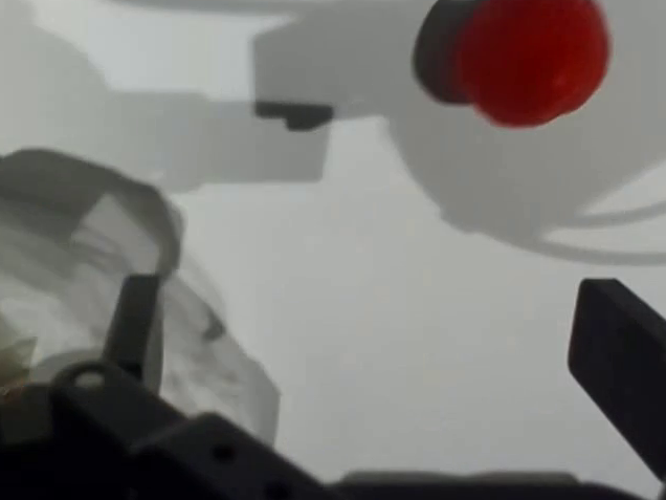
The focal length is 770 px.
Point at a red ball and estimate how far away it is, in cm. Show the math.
Location: (535, 48)
Edges: (483, 1), (584, 102)
Span in pixels = sqrt((584 - 483)**2 + (102 - 1)**2) = 143 px
Real span ~ 4.4 cm
Distance = focal length * real span / span in pixels = 770 * 4.4 / 143 = 23.7 cm
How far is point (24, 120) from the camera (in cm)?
27.0
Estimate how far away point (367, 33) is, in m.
0.259
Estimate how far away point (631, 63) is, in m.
0.269
